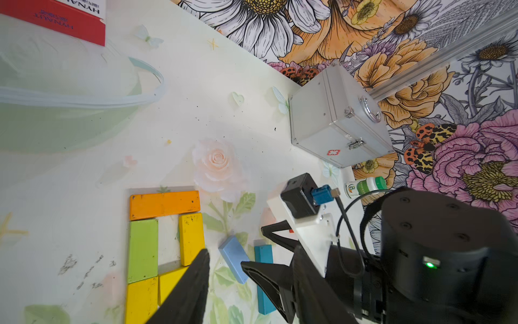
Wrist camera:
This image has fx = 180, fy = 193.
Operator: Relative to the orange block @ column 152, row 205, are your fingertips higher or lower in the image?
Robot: lower
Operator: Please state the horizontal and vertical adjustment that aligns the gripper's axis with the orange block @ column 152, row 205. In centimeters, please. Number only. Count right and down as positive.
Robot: -12.9, 6.8
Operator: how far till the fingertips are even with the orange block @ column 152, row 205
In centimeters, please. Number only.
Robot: 11.9
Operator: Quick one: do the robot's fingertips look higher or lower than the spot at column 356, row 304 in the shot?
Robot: higher
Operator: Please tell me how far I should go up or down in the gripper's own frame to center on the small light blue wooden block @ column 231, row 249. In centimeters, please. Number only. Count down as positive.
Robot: 15.4
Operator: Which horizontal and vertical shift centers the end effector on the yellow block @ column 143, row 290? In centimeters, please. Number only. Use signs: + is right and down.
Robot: -12.1, 12.6
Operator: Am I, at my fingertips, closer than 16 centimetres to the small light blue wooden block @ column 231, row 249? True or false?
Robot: false
